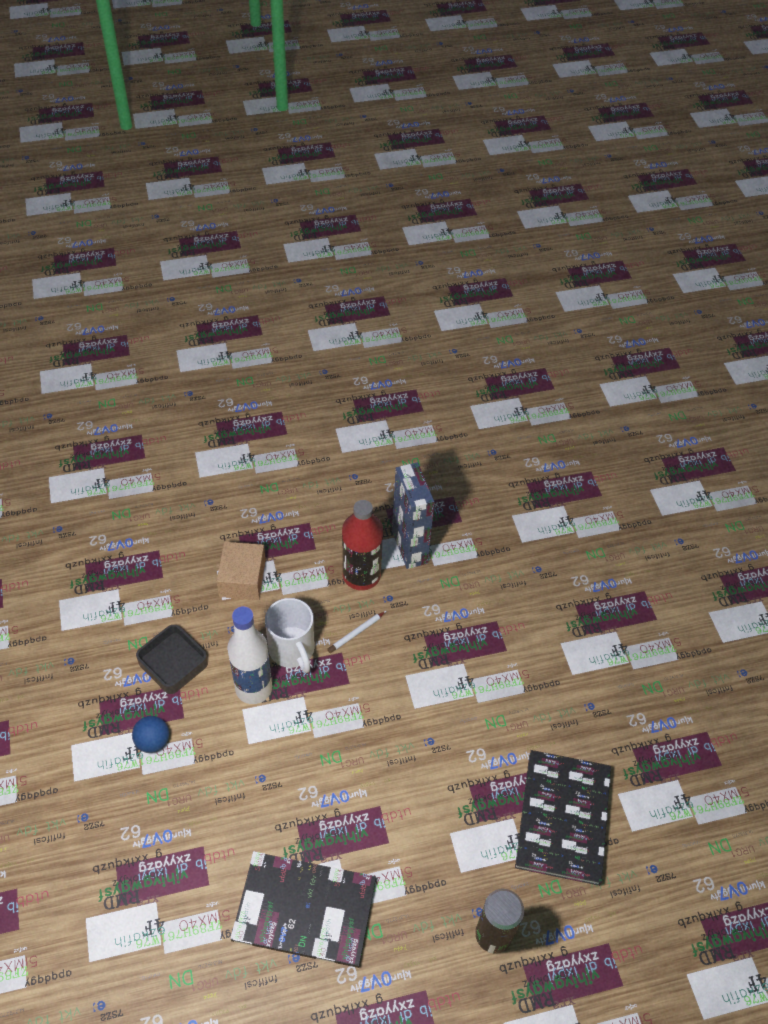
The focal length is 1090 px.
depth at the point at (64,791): 1.7 m
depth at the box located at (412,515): 1.8 m
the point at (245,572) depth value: 1.8 m
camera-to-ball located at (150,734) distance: 1.7 m
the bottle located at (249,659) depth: 1.6 m
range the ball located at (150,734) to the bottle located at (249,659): 0.2 m
